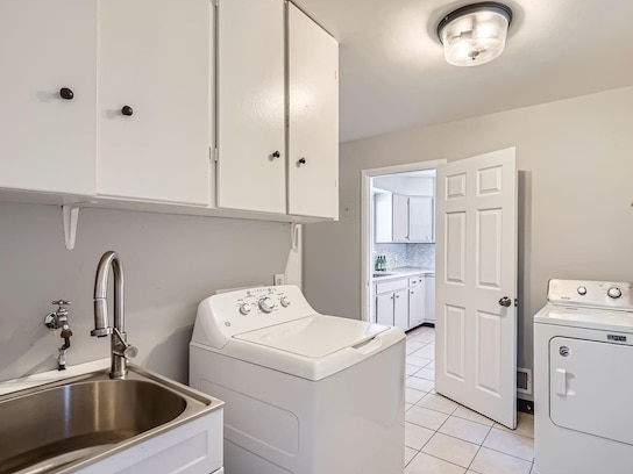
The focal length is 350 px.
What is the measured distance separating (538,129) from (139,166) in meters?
2.66

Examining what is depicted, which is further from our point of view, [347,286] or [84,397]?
[347,286]

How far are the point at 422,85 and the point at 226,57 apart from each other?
1.43 metres

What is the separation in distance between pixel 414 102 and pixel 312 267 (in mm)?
1949

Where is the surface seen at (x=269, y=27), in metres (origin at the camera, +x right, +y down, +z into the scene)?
(-0.19, -0.86, 1.46)

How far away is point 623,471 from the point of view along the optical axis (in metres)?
1.65

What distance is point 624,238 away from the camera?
2170mm

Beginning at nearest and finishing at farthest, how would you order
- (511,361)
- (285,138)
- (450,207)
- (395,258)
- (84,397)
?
(84,397) → (285,138) → (511,361) → (450,207) → (395,258)

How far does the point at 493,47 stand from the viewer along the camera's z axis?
1.59 metres

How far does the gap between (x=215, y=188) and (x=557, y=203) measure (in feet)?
7.83

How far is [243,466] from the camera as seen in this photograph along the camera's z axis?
1.29 meters

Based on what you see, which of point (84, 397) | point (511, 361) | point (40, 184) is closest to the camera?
point (40, 184)

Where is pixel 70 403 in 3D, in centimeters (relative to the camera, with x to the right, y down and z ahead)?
(-76, 52, 114)

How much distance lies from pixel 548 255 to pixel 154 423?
2598mm

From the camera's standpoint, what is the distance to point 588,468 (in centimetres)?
173

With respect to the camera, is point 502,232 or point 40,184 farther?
point 502,232

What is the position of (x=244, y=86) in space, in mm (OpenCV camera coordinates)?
(-269, -574, 1358)

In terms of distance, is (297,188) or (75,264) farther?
(297,188)

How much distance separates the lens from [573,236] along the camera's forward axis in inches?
92.7

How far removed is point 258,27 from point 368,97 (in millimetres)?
1207

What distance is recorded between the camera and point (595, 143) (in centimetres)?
229

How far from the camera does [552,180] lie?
2446 millimetres

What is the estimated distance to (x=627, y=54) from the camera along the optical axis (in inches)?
70.9
